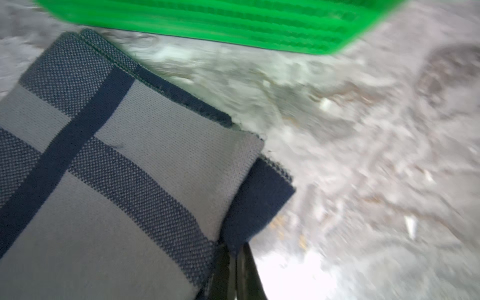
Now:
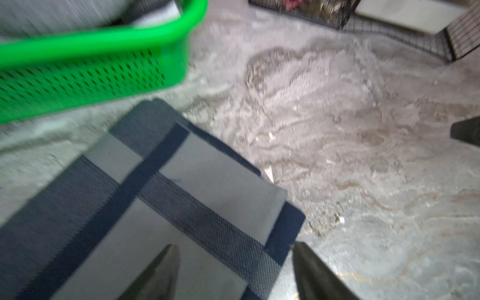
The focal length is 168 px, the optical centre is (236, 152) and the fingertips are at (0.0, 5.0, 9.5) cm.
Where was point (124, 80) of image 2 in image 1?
[280, 27]
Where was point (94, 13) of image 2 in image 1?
out of view
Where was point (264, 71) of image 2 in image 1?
[448, 78]
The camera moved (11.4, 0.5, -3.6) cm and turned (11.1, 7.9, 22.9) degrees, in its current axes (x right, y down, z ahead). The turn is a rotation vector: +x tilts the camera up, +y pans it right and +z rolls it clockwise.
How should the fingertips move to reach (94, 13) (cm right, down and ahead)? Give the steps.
In image 1: out of view, so can't triangulate
Depth by eye ~ 13.2 cm
Right of the camera ~ -11.2 cm
Down from the camera ~ -10.3 cm
Offset = (right, down, depth) - fingertips = (-11.2, -10.3, 13.2) - (0.0, 5.0, 9.5) = (-11.2, -15.3, 3.7) cm
Would closing now pinch that exact spot? no
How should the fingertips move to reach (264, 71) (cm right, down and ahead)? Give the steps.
In image 1: (448, 78)
Lens distortion: small
Corrected for the turn = (448, 78) rotated by (-11.1, -7.9, -22.9) degrees = (354, 65)
Disparity in x = 354 - 264 = 90 px
Pixels from centre = 354 - 236 = 118 px
Depth = (focal length * move right - pixels from centre * move ahead) / disparity = (168 * 11.4 - 118 * (-3.6)) / 90 = (1915.2 - (-424.8)) / 90 = 2340 / 90 = 26.0 cm
Right of the camera ~ 4.4 cm
Down from the camera ~ -11.8 cm
Offset = (right, down, depth) - fingertips = (4.4, -11.8, 26.0) - (0.0, 5.0, 9.5) = (4.4, -16.8, 16.5) cm
Would closing now pinch that exact spot? no
